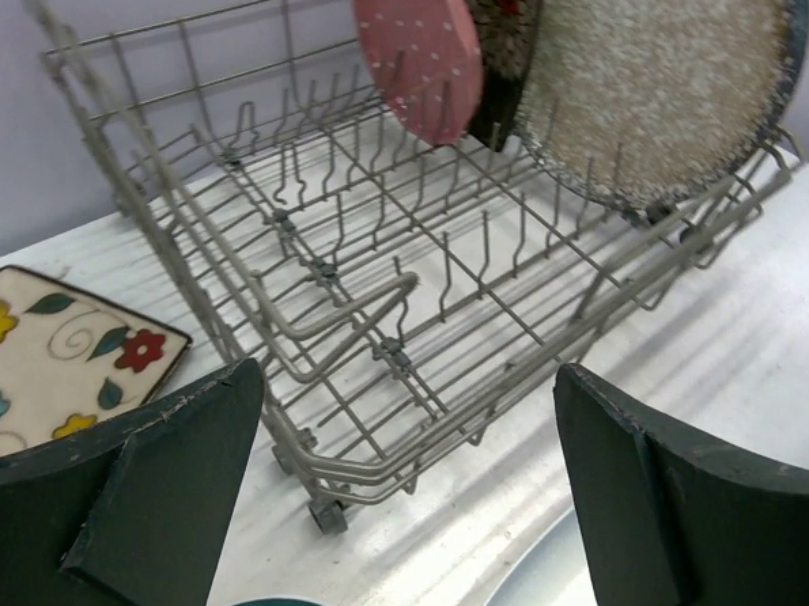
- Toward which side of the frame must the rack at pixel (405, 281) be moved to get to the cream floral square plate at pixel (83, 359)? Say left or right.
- left
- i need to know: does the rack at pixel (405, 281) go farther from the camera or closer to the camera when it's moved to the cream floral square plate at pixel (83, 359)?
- farther
